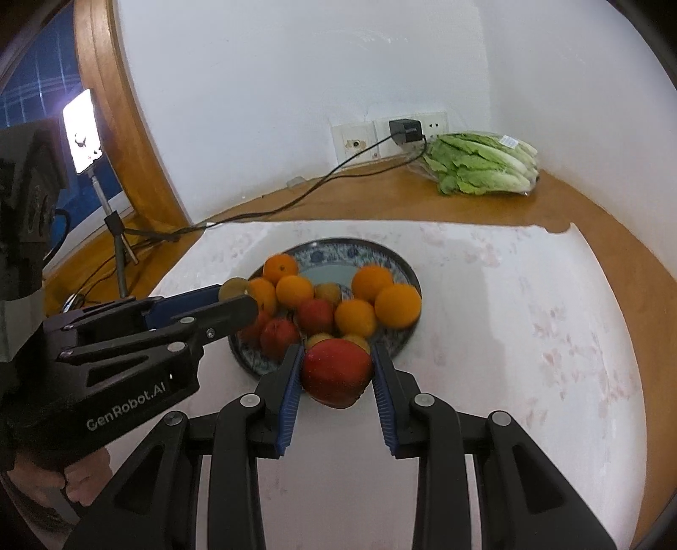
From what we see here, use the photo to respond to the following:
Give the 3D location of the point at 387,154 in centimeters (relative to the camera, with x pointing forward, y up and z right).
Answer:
(50.1, 27.6, 10.4)

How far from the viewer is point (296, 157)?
1.533 ft

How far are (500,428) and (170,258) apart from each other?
19.80 inches

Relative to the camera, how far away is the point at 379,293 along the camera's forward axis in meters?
0.195

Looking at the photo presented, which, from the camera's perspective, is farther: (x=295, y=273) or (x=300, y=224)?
(x=300, y=224)

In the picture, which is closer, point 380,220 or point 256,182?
point 380,220

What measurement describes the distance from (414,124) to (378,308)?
15.60 inches

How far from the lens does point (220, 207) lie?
1.584 feet

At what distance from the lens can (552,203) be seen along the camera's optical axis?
12.24 inches

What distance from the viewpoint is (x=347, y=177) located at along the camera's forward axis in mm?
469

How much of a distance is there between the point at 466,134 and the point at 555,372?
15.77 inches

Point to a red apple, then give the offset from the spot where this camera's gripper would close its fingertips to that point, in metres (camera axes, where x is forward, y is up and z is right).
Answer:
(337, 366), offset (-0.028, 0.004, -0.001)

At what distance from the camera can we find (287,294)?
0.224 m

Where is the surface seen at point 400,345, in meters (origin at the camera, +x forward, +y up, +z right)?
(0.181, -0.044, 0.044)

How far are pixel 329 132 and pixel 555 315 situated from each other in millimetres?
477

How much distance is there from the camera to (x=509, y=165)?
1.033 feet

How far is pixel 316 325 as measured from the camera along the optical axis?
19.7 cm

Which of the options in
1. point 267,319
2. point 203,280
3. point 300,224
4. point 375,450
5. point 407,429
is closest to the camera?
point 407,429
